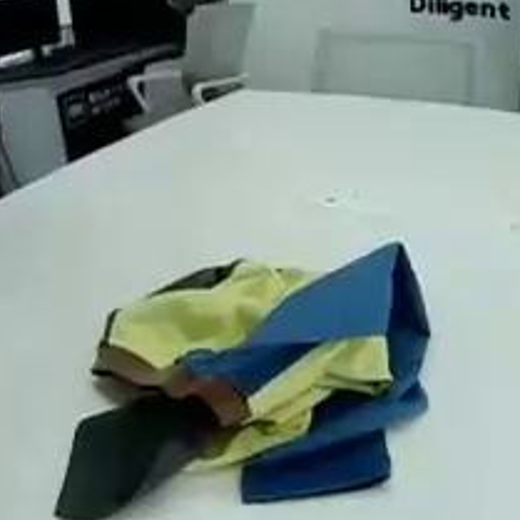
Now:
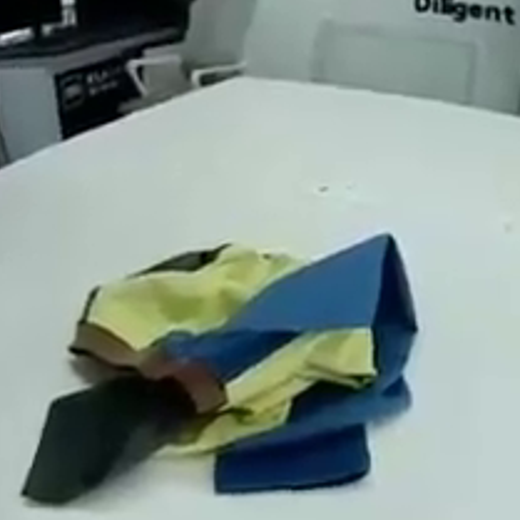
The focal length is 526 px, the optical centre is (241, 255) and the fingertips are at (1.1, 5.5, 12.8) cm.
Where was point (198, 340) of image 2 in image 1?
[219, 357]
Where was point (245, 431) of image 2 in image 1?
[269, 442]
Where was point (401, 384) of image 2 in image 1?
[417, 388]
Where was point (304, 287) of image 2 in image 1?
[319, 298]
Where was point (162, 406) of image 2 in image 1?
[188, 423]
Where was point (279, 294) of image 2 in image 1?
[295, 307]
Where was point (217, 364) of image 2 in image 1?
[239, 379]
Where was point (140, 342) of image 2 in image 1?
[162, 361]
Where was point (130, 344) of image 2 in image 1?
[153, 364]
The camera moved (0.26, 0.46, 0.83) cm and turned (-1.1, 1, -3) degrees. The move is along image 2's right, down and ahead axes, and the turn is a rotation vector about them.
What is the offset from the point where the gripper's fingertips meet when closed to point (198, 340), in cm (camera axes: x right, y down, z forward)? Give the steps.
Same point in image 1: (219, 357)
Lens distortion: small
Corrected for the turn = (219, 357) rotated by (1.1, -1, 3) degrees = (205, 345)
Disparity in x = 205 − 198 = 7 px, too small to triangulate
Depth ≈ 28.1 cm
Right of the camera = (x − centre x) × depth / focal length = (198 − 241) × 28.1 / 526 = -2.3 cm
Down from the camera = (y − centre y) × depth / focal length = (340 − 255) × 28.1 / 526 = 4.5 cm
From the fingertips = (right, down, depth) − fingertips = (-2.3, 4.5, 28.1) − (1.1, 5.5, 12.8) = (-3.4, -1.0, 15.3) cm
Between the fingers? no
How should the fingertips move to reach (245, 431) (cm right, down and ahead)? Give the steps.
Same point in image 1: (269, 442)
Lens distortion: small
Corrected for the turn = (269, 442) rotated by (1.1, -1, 3) degrees = (250, 432)
Disparity in x = 250 − 245 = 5 px, too small to triangulate
Depth ≈ 29.7 cm
Right of the camera ≈ 0.2 cm
Down from the camera ≈ 10.3 cm
From the fingertips = (right, down, depth) − fingertips = (0.2, 10.3, 29.7) − (1.1, 5.5, 12.8) = (-0.9, 4.8, 16.9) cm
Between the fingers? no
